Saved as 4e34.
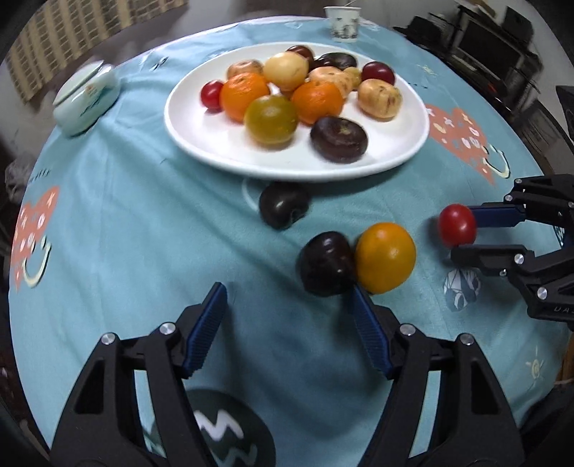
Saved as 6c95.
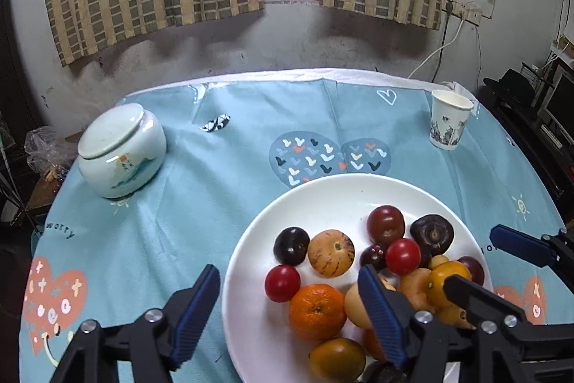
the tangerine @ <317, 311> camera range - 16 cm
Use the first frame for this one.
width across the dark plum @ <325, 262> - 3 cm
